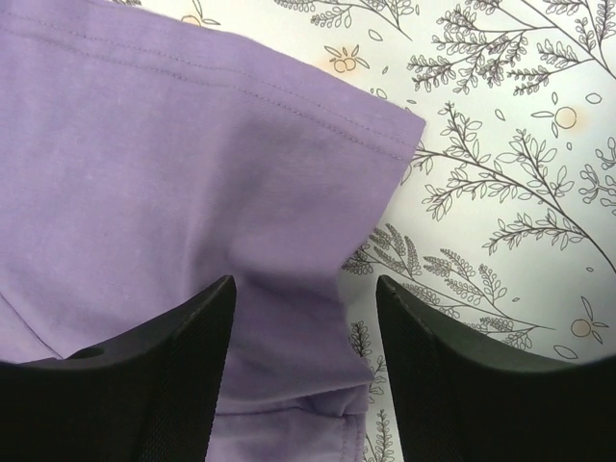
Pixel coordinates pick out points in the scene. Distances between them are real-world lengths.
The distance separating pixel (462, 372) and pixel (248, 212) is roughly 10.6 cm.
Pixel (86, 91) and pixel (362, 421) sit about 17.9 cm from each other.
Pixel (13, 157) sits 15.4 cm from the camera.
